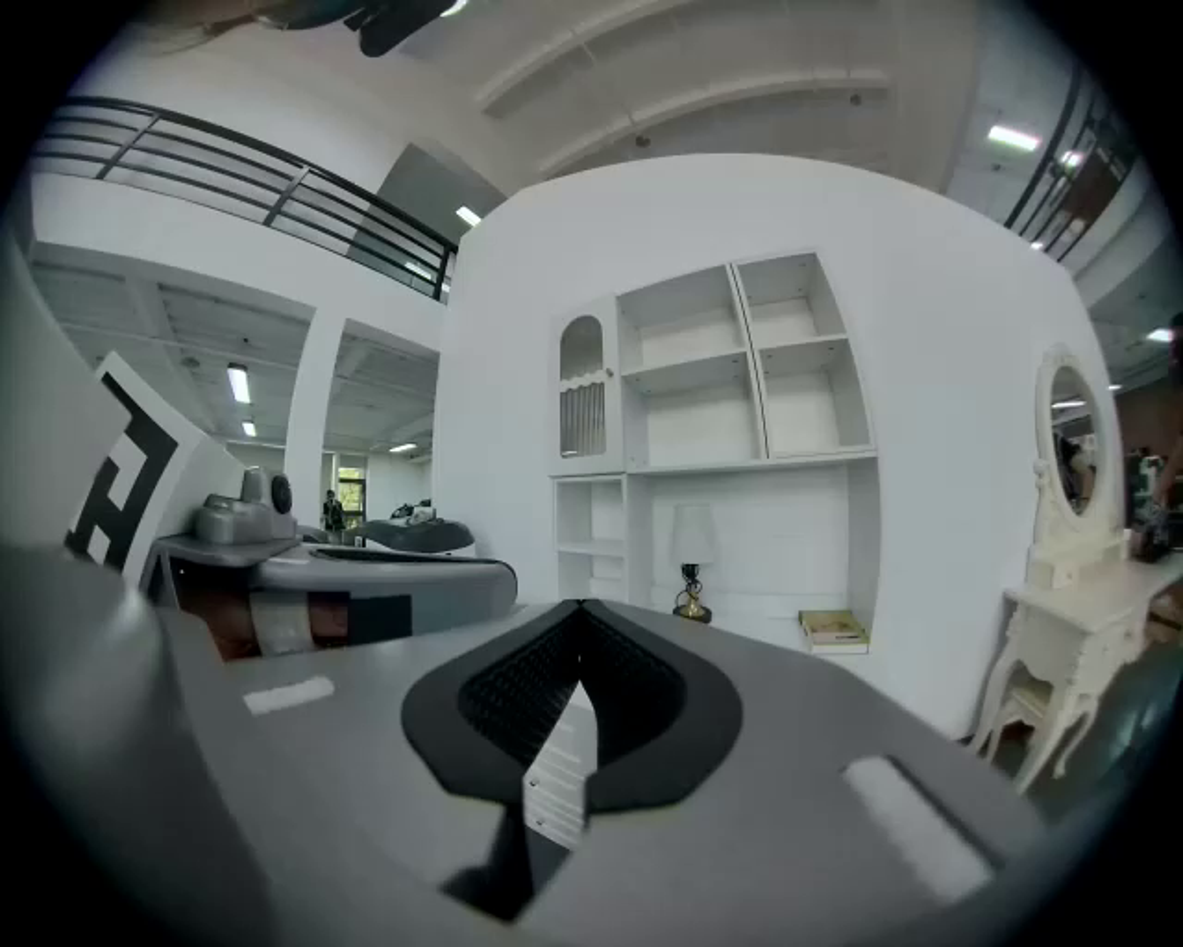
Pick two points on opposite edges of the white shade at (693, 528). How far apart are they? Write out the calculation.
True size ≈ 17.3 cm
Edges: (693, 505), (693, 563)
Size in pixels = 563 - 505 = 58 px
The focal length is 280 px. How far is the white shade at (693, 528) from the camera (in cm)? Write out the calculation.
Distance = focal length · true size / size in pixels = 280 · 17.3 / 58 = 83.5 cm
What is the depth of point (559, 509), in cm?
98.4
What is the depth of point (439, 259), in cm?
212.8
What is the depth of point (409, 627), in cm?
7.8
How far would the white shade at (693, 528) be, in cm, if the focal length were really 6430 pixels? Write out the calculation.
Distance = focal length · true size / size in pixels = 6430 · 17.3 / 58 = 1917.9 cm
